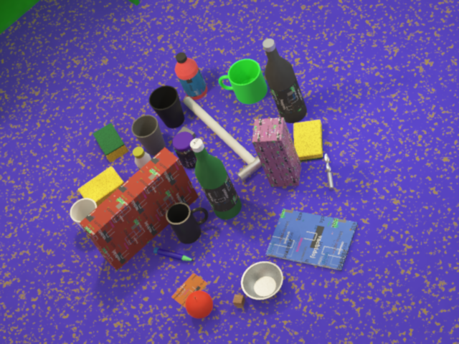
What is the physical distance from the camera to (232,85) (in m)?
3.27

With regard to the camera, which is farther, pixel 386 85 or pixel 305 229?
pixel 386 85

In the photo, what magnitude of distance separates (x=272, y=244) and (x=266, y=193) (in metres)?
0.16

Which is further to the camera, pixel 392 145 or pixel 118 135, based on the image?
pixel 118 135

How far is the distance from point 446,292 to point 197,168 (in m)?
0.68

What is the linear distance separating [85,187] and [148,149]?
0.666ft

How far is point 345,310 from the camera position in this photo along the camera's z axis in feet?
9.39

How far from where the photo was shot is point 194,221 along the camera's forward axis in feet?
10.00

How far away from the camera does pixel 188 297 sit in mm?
2933

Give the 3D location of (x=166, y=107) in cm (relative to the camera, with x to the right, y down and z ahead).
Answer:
(-18.0, -18.4, 332.7)

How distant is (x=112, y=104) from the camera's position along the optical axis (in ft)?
11.25

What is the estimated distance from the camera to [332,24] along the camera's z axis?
337.8cm

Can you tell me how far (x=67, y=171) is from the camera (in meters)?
3.33

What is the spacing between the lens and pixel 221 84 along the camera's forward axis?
129.97 inches

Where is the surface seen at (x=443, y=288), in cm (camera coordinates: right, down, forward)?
(51.5, 28.0, 282.6)

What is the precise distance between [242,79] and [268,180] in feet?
1.24

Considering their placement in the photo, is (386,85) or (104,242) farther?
(386,85)
